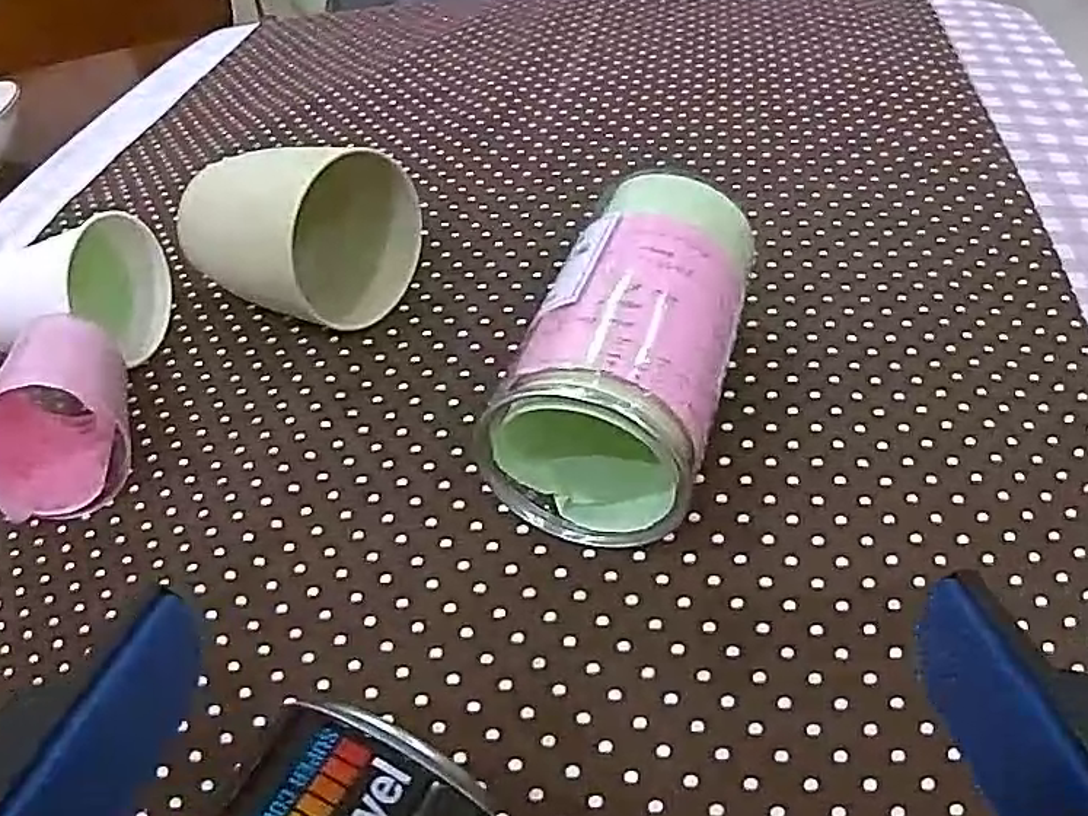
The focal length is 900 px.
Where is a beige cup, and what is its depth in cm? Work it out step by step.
Pixel: (337, 238)
Opposite edges: (277, 308), (323, 146)
Size in the image = √((323 - 277)² + (308 - 146)²) = 168 px
Real size ≈ 7.2 cm
Depth = focal length · real size / size in the image = 900 · 7.2 / 168 = 38.6 cm
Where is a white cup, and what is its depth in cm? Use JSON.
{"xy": [102, 271], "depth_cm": 39.1}
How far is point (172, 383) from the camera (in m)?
0.385
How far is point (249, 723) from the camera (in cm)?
25.0
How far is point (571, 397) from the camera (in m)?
0.252
